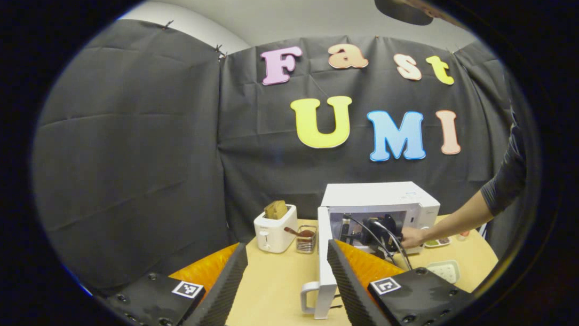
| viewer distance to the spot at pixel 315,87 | 35.6 in |
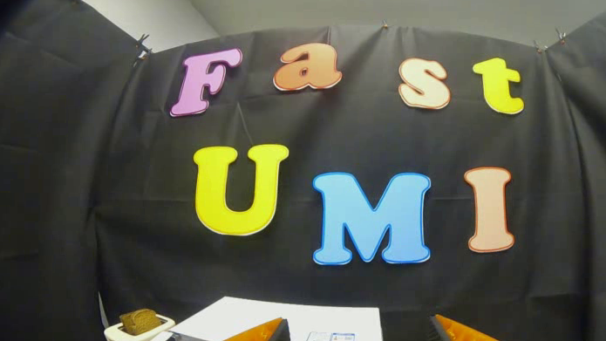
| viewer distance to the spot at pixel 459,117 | 30.1 in |
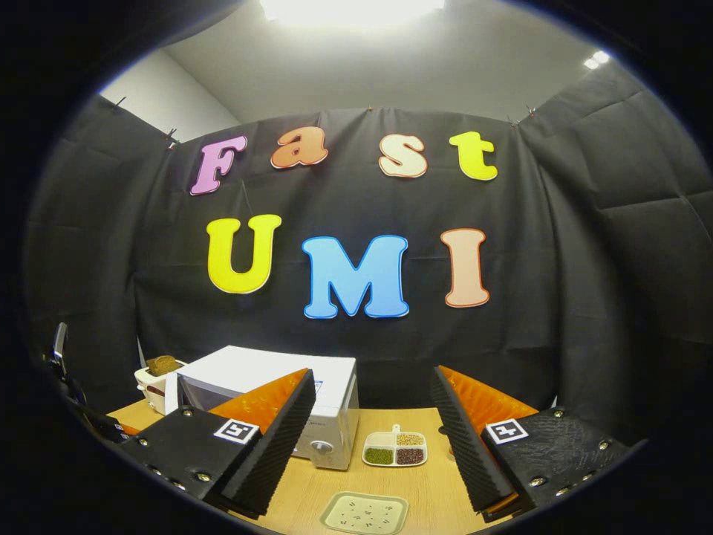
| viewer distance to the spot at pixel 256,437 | 2.4 in |
